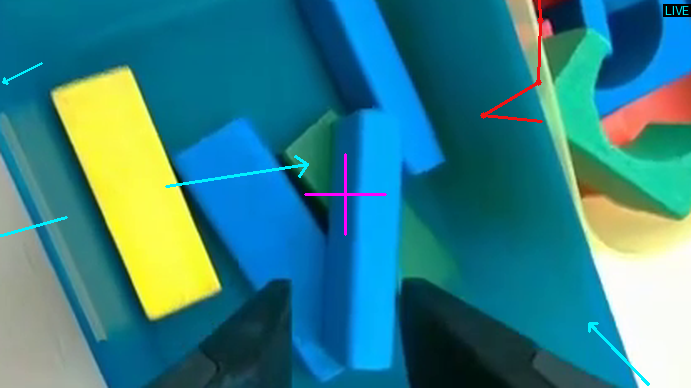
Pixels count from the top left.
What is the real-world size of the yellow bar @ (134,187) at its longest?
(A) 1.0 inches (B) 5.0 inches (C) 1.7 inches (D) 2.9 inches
D
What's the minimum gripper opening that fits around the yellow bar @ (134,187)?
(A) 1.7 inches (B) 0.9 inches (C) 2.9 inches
B
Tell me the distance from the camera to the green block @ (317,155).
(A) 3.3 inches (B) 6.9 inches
B
